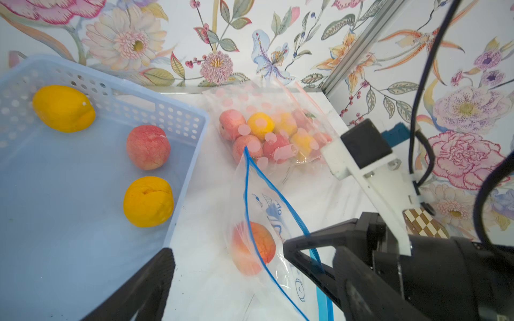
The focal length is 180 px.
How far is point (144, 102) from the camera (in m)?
0.312
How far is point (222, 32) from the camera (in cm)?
41.6
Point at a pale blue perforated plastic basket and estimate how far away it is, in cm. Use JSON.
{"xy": [166, 117], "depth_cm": 32.0}
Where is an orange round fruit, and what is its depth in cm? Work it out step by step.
Location: (148, 201)
Endpoints: (144, 177), (152, 226)
Apparent span = √((152 − 144)² + (226 − 177)²) = 50 px
Real span ≈ 6.5 cm
Distance = focal length × real span / apparent span = 180 × 6.5 / 50 = 23.4 cm
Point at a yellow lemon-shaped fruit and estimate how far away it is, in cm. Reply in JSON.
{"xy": [64, 107], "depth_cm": 25.4}
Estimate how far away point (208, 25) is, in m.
0.392
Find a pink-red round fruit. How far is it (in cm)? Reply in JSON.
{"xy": [147, 147], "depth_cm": 27.5}
